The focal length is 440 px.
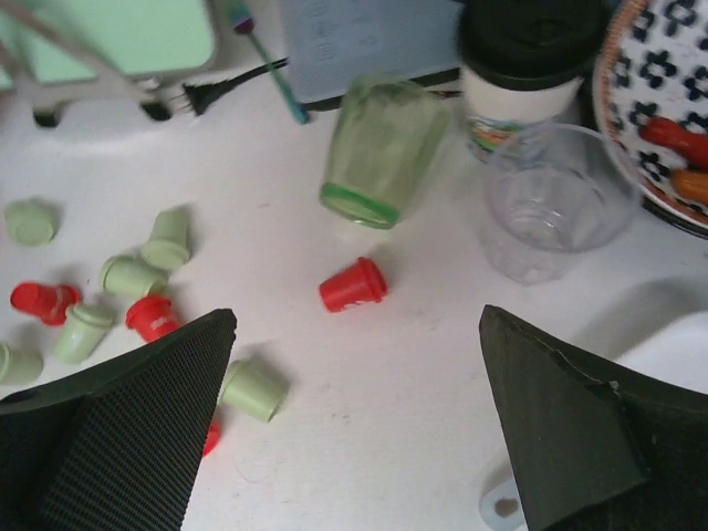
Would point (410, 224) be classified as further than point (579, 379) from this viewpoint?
Yes

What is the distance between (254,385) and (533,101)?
0.259 meters

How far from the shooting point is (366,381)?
0.312 m

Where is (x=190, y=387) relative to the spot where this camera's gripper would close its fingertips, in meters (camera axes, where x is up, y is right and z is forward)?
(-0.014, -0.038, -0.034)

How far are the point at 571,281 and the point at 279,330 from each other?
0.719 ft

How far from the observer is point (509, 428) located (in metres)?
0.123

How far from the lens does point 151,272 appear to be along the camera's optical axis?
0.351 m

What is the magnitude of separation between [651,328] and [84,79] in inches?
20.17

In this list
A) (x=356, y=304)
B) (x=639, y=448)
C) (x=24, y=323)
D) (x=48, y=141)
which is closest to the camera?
(x=639, y=448)

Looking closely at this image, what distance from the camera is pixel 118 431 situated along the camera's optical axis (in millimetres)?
81

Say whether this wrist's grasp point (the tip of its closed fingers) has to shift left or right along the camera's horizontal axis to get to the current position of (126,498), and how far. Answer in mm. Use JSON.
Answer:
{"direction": "left", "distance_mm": 39}

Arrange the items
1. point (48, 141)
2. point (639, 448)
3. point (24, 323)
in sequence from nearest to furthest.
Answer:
point (639, 448) < point (24, 323) < point (48, 141)

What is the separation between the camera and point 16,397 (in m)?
0.077

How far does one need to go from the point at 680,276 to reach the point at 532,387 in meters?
0.267

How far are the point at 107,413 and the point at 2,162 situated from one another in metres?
0.513

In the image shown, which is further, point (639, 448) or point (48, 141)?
point (48, 141)

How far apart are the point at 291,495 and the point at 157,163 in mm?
317

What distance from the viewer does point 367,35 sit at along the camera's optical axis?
36.1 centimetres

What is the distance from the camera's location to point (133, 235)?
15.33 inches

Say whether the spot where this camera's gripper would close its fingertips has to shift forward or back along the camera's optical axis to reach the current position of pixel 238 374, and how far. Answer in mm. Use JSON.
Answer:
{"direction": "forward", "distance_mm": 151}

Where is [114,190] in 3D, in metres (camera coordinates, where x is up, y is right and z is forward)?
(0.074, -0.231, 0.411)

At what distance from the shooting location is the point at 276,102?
41.4 centimetres

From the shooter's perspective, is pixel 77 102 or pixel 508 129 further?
pixel 77 102

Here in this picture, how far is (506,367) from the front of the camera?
0.410 feet

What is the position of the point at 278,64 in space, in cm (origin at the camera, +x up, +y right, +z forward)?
(20.0, -7.8, 42.5)

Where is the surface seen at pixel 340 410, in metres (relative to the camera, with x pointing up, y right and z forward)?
(-0.101, -0.012, 0.308)

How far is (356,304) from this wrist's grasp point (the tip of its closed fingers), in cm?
17.0
